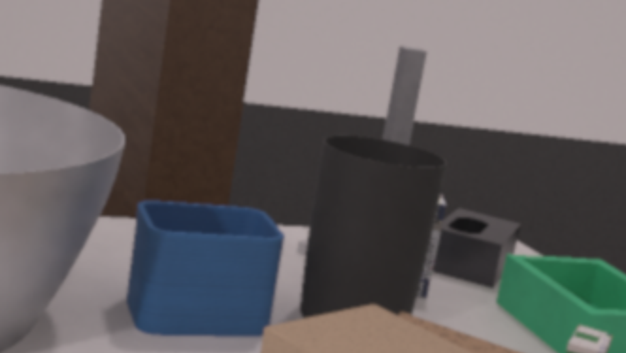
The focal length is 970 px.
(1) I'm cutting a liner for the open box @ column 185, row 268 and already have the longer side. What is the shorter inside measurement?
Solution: 6.0 cm
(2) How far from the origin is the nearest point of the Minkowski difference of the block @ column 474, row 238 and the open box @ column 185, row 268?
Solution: 19.1 cm
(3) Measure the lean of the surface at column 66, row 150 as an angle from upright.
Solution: 13 degrees
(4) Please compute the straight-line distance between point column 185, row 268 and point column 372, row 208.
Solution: 12.0 cm
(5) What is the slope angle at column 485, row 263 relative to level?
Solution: 89 degrees
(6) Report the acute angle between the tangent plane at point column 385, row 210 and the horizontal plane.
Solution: 89 degrees
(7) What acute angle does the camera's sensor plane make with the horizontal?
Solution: 77 degrees
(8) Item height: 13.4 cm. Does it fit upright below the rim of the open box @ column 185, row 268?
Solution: No
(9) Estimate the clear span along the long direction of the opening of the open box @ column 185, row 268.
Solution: 7.7 cm
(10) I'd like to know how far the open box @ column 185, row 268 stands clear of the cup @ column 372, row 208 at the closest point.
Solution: 2.7 cm
